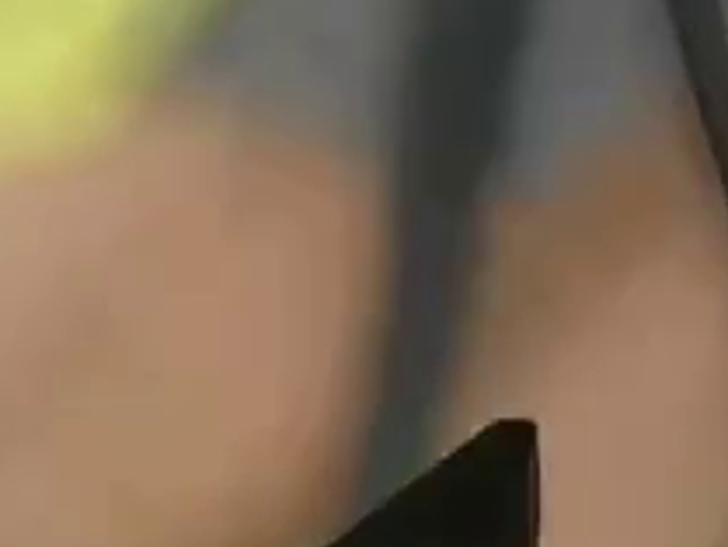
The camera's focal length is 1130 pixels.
### How distant is the spot at 377,430 from the spot at 492,47 in cm? Digits only.
8

### Tell me the distance from the viewpoint to the spot at 646,12. Measure in cm. Digits only.
22

### Find the depth of the spot at 618,524. Measure in cm. Digits only.
24

